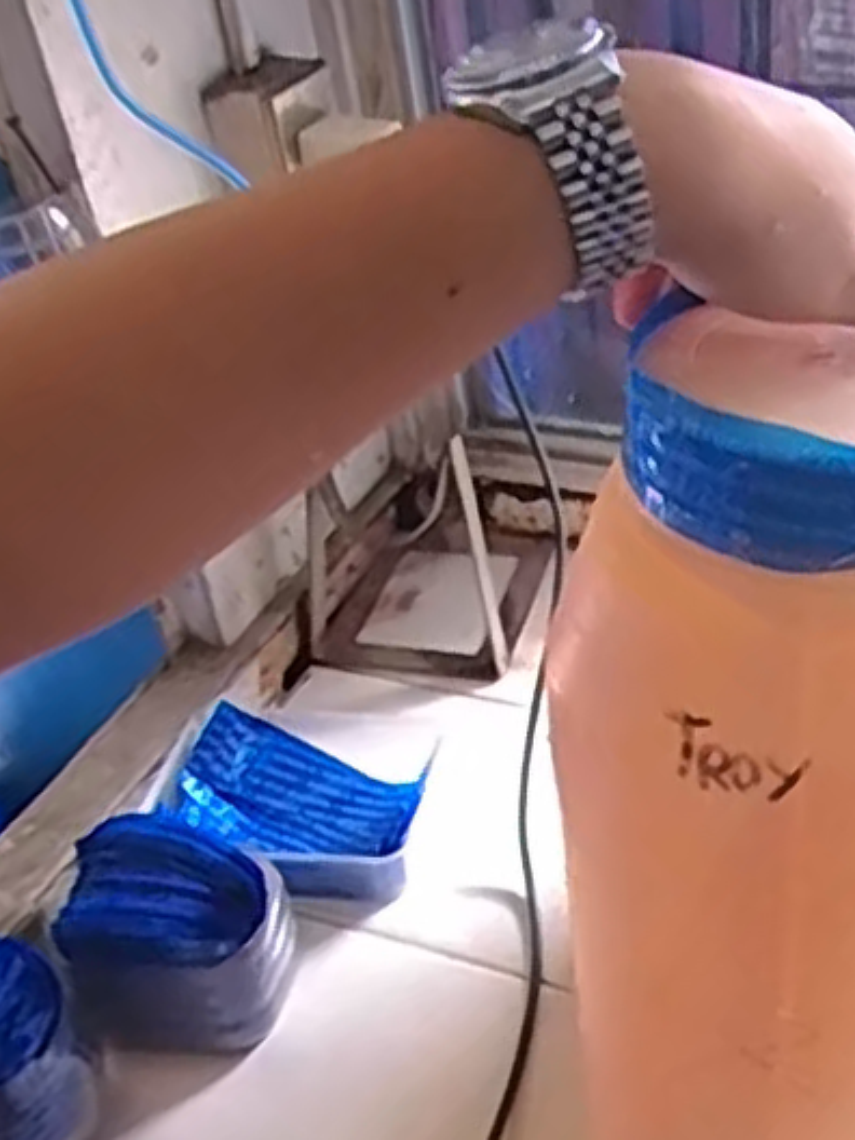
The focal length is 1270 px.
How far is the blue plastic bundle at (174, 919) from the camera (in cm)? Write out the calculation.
Edges: (51, 933), (296, 933)
Real size: about 13.1 cm
Size in pixels = 296 - 51 = 245 px
Distance from the camera = focal length * real size / size in pixels = 1270 * 13.1 / 245 = 67.9 cm
